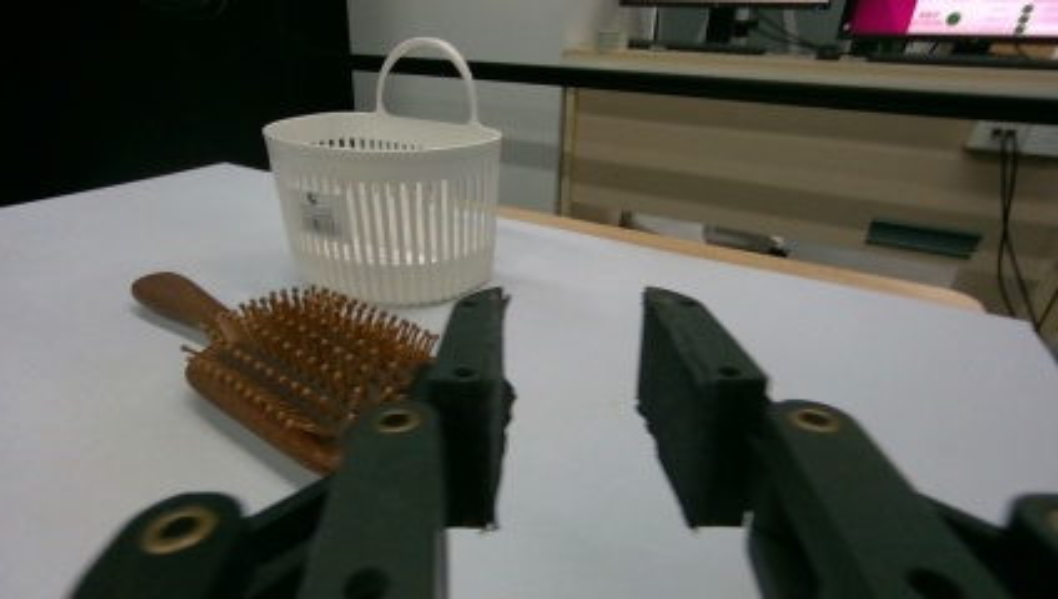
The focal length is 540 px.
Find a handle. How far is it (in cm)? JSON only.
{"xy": [165, 293], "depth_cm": 31.9}
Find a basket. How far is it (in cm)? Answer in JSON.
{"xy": [388, 180], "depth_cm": 30.3}
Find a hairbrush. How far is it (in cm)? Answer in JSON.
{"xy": [305, 358], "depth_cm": 23.9}
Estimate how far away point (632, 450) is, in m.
0.235
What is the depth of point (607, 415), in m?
0.256
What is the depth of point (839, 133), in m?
1.245
